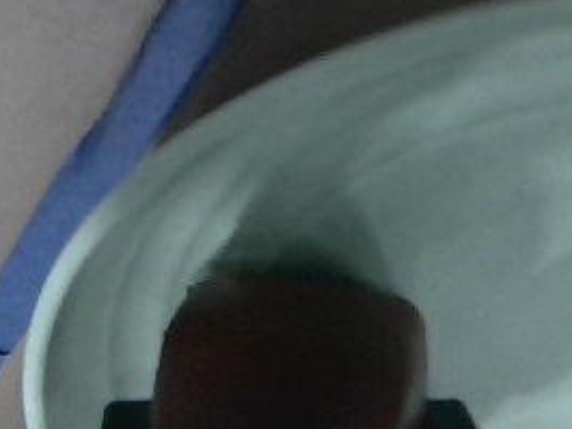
From where the picture was taken, the bun at [290, 367] is about 13.4 centimeters away.
Between the point at [260, 42] and the point at [452, 298], the lens is nearest to the point at [260, 42].
The point at [76, 78] is at a depth of 14.5 centimeters.
From the viewpoint of this photo, the point at [411, 158] is 13.7 centimeters away.
The image puts the point at [154, 98] at a depth of 14.5 centimeters.
The depth of the point at [232, 74] is 13.9 centimeters.
Relative to the camera, the point at [277, 173] sits at a depth of 14.0 centimeters.
